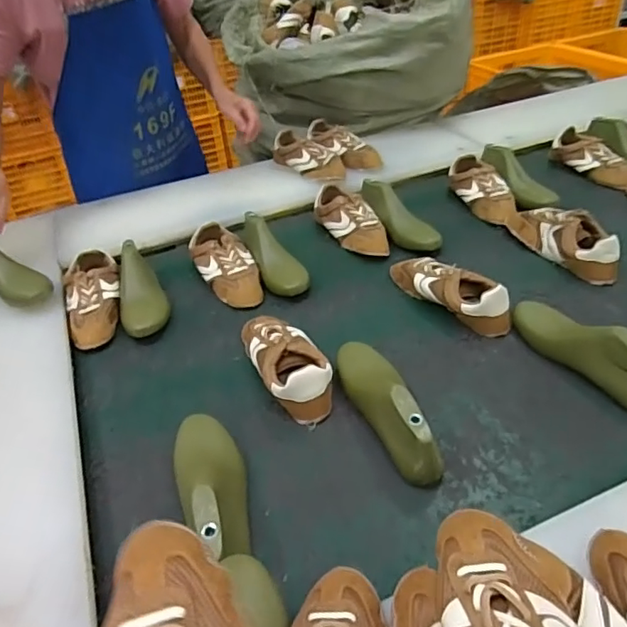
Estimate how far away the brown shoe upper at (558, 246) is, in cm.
100.8
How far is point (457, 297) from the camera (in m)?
0.88
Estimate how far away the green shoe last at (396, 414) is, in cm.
71.9
